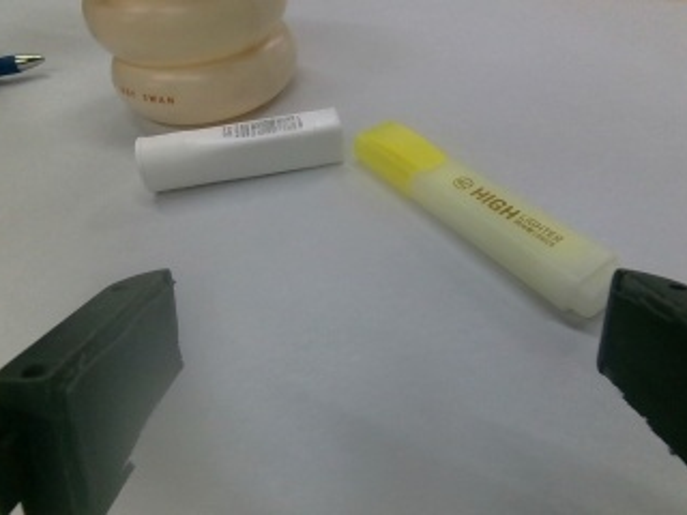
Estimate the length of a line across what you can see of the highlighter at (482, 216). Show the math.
Physical size ≈ 2.3 cm
Endpoints: (469, 240), (501, 187)
Size in the image = sqrt((501 - 469)^2 + (240 - 187)^2) = 62 px
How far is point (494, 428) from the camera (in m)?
0.123
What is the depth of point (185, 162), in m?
0.196
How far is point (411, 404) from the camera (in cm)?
13.0
